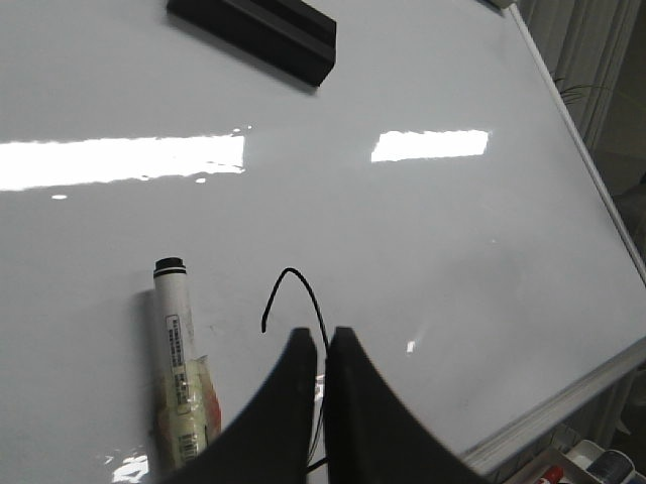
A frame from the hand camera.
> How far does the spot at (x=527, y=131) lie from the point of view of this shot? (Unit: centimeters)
Maybe 57.4 centimeters.
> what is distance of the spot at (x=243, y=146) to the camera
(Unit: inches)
13.2 inches or so.
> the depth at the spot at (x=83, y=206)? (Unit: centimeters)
That's 26.2 centimeters.
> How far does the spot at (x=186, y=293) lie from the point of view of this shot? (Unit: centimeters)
It's 25.5 centimeters away.
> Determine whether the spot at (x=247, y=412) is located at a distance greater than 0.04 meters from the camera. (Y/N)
Y
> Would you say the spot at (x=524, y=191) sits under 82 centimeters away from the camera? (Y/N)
Y
